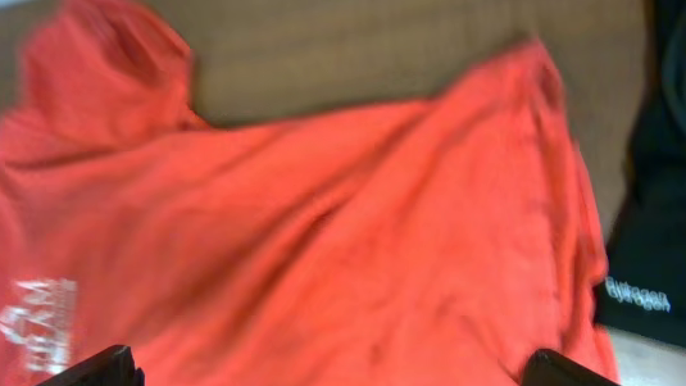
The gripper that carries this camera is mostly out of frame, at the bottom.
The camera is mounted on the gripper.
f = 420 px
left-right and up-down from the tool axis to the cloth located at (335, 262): right: 0.003 m / down: 0.125 m
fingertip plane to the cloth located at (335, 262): 0.258 m
